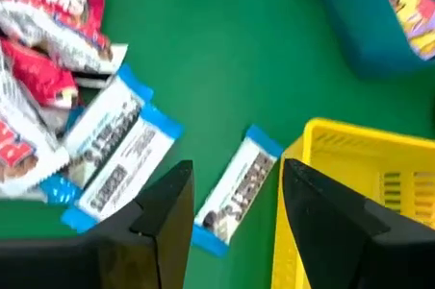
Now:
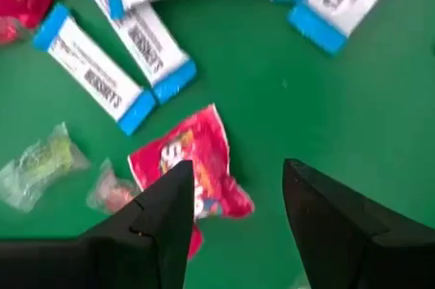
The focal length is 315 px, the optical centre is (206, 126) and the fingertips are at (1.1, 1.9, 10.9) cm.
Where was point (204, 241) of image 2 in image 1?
out of view
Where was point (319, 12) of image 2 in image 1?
[88, 212]
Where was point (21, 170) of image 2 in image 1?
out of view
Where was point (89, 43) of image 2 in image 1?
out of view
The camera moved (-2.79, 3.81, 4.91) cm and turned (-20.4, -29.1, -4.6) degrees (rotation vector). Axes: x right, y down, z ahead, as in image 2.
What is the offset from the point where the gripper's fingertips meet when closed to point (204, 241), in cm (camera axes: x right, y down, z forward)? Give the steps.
Match in image 1: out of view, so can't triangulate
Depth ~ 21.5 cm
Right of the camera = (x - centre x) * depth / focal length = (204 - 206) * 21.5 / 315 = -0.1 cm
Down from the camera = (y - centre y) * depth / focal length = (241 - 126) * 21.5 / 315 = 7.8 cm
From the fingertips = (right, down, depth) - fingertips = (-0.1, 7.8, 21.5) - (1.1, 1.9, 10.9) = (-1.2, 5.9, 10.6) cm
Between the fingers? no
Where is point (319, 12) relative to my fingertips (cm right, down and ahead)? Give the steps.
Match in image 1: (88, 212)
Lens distortion: small
Without the rotation = (88, 212) rotated by (20.4, 29.1, 4.6) degrees = (254, 91)
Shift in y = 91 - 12 = 79 px
Pixels from centre = 91 - 126 = -35 px
Depth = (focal length * move down - pixels from centre * move ahead) / shift = (315 * 3.81 - (-35) * 4.91) / 79 = (1200.15 - (-171.85)) / 79 = 1372 / 79 = 17.4 cm
Right of the camera = (x - centre x) * depth / focal length = (319 - 206) * 17.4 / 315 = 6.2 cm
Down from the camera = (y - centre y) * depth / focal length = (12 - 126) * 17.4 / 315 = -6.3 cm
From the fingertips = (right, down, depth) - fingertips = (6.2, -6.3, 17.4) - (1.1, 1.9, 10.9) = (5.1, -8.2, 6.5) cm
Between the fingers? no
